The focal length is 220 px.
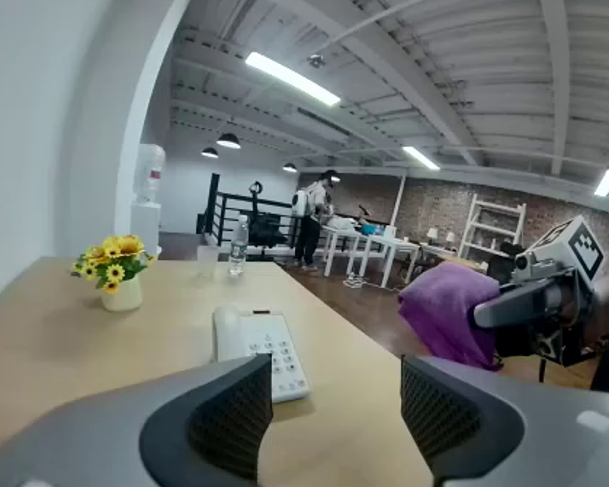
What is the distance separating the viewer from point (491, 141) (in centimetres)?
284.6

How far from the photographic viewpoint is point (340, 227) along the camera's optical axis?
12.013 feet

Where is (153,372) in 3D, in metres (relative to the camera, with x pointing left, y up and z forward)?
(0.277, -0.226, 0.323)

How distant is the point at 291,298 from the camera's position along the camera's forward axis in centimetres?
74.7

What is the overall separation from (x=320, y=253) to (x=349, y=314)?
1906mm

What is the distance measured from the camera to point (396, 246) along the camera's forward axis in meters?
3.202

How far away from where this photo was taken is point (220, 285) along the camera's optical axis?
2.415 ft

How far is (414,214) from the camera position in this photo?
4865 mm

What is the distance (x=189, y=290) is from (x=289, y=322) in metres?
0.337

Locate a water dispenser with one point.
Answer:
(148, 196)

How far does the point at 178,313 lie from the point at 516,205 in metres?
5.247

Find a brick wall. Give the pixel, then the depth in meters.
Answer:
(439, 202), 4.409 meters

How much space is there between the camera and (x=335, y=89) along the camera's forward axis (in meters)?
3.139

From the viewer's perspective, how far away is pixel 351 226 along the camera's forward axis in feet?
12.260

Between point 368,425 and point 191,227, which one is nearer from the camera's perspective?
point 368,425

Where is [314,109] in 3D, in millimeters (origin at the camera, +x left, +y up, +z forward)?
(-135, 2365, 3564)

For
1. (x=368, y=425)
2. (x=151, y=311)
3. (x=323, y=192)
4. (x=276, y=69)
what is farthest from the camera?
(x=323, y=192)

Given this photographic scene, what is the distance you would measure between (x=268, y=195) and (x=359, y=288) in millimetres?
3907

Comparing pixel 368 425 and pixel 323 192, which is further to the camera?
pixel 323 192
